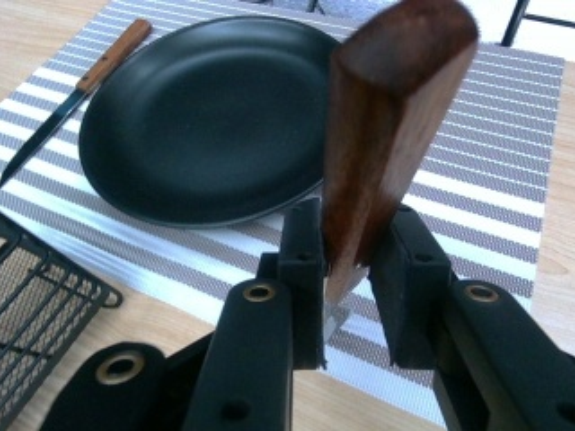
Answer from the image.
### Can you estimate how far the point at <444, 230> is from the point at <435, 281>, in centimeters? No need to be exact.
18 centimeters

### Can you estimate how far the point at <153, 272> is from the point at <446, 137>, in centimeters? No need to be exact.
22 centimeters

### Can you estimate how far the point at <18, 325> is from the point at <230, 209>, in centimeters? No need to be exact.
15 centimeters

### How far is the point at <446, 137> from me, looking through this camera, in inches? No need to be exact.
11 inches

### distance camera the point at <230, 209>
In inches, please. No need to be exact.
10 inches

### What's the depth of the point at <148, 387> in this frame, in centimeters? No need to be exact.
6 centimeters

